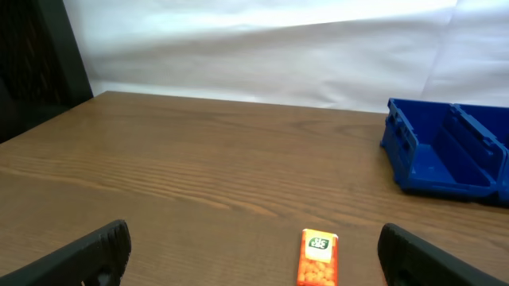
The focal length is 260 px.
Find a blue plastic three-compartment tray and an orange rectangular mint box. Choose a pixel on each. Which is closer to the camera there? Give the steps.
Blue plastic three-compartment tray: pixel (444, 143), depth ≈ 41.0 cm
Orange rectangular mint box: pixel (316, 274), depth ≈ 24.3 cm
Comparison: 24.3 < 41.0
Closer to the camera: orange rectangular mint box
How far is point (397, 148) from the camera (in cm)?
37.6
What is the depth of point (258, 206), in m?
0.339
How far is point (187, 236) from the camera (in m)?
0.299
